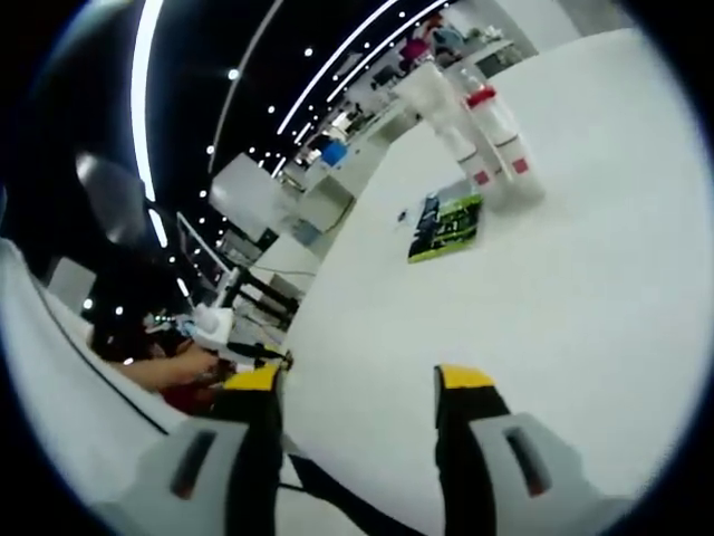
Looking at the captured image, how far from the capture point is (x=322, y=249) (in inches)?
137.14

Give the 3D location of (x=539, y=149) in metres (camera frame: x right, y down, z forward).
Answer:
(0.256, -0.164, 0.226)

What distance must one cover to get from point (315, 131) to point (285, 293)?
4.234 metres

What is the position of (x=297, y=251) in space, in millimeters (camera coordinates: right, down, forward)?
(-570, -123, 2122)

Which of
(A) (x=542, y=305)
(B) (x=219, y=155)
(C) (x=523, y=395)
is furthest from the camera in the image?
(B) (x=219, y=155)

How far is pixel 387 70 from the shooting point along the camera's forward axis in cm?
373.6

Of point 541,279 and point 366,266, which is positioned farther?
point 366,266

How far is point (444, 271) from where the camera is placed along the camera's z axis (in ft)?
0.851

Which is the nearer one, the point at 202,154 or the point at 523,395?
the point at 523,395

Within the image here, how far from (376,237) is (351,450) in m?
0.385

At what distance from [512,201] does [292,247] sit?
2.047 metres

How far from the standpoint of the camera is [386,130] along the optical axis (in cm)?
268.5

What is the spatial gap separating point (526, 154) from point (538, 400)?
21.6cm

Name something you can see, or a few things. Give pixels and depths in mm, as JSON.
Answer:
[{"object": "green sachet", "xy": [446, 228], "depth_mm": 306}, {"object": "red cap", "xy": [476, 98], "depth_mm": 171}]

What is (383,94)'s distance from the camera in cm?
423.1

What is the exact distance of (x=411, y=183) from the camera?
1.672 feet

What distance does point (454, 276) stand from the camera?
242 millimetres

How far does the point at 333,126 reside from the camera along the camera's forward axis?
469.4cm
